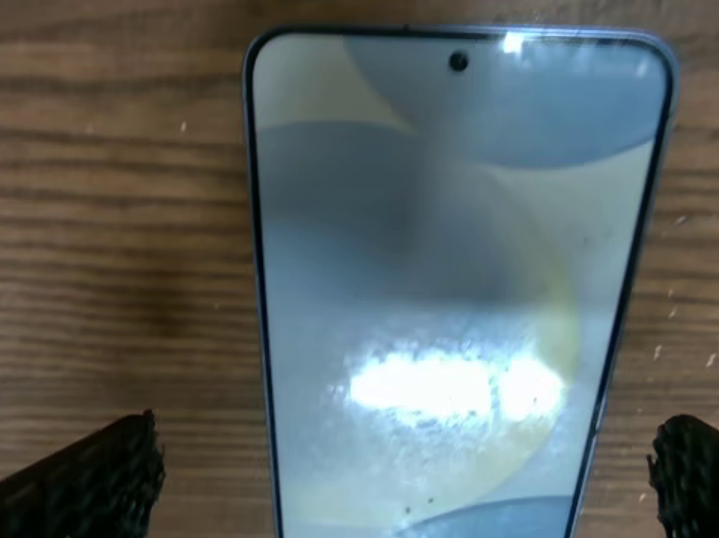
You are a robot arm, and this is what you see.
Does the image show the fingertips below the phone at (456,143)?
Yes.
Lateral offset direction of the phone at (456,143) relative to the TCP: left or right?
Right.
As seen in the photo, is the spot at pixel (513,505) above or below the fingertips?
Below.
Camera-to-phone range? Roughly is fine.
Around 10cm.
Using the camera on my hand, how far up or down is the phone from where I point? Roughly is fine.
Up by 5cm.
